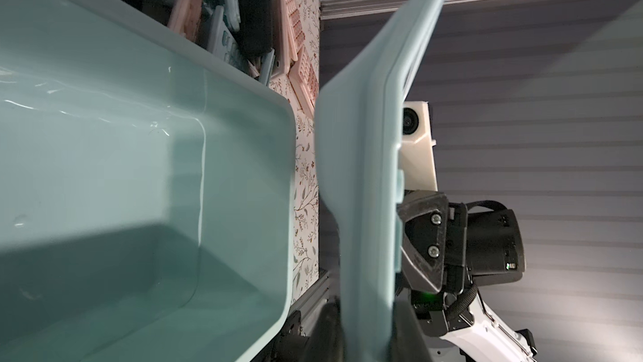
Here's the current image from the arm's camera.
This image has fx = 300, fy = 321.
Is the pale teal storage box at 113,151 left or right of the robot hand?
left
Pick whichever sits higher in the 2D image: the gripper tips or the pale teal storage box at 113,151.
the pale teal storage box at 113,151
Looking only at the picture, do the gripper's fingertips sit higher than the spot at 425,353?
yes
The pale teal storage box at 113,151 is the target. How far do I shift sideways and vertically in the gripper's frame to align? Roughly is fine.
22 cm left, 4 cm down
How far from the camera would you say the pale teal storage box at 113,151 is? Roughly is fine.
27 cm
